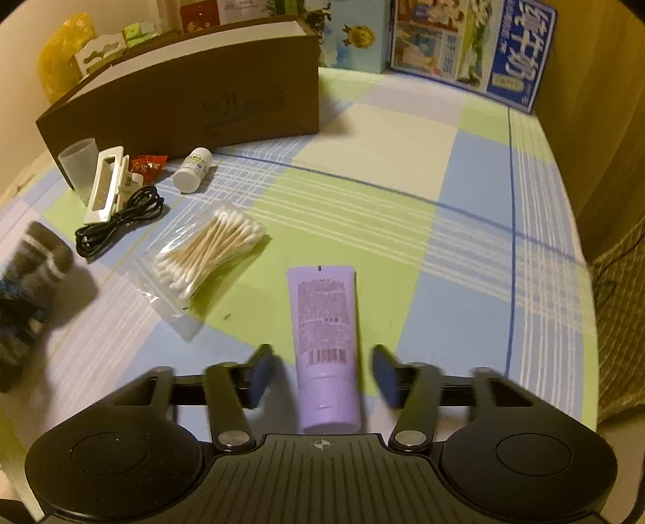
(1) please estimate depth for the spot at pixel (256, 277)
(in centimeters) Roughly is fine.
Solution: roughly 20 cm
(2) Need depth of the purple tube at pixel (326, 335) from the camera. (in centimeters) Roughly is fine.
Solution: roughly 14 cm
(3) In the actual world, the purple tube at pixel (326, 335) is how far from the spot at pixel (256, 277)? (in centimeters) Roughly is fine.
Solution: roughly 8 cm
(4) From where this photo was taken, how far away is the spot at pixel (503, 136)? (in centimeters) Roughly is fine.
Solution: roughly 33 cm
